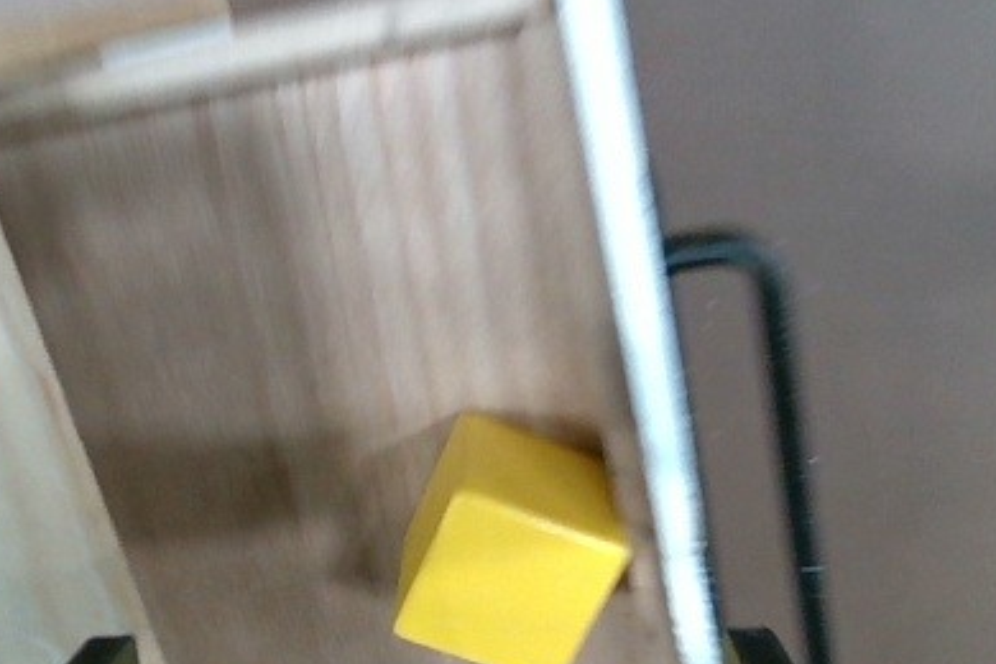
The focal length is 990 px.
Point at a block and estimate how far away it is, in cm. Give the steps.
Pixel: (514, 555)
Endpoints: (476, 663), (556, 442)
Apparent size = √((556 - 476)² + (663 - 442)²) = 235 px
Real size ≈ 6.9 cm
Distance from the camera = focal length · real size / apparent size = 990 · 6.9 / 235 = 29.1 cm
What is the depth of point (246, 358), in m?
0.324
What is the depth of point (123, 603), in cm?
25.3
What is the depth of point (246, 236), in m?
0.311
